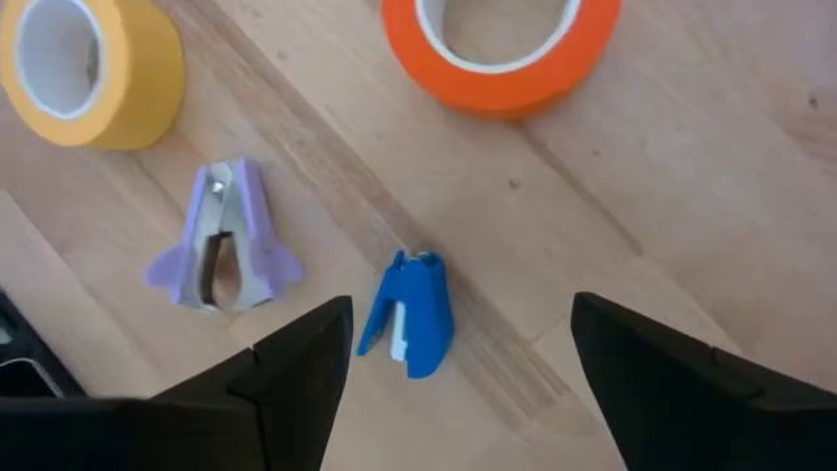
Pointing the TCP at the lilac staple remover at (x=228, y=208) means moving it in the image up.
For the fingers to line up with the lilac staple remover at (x=228, y=208), the hand should shift 79 mm to the left.
The distance from the fingertips to the blue stapler at (x=413, y=296) is 24 mm.
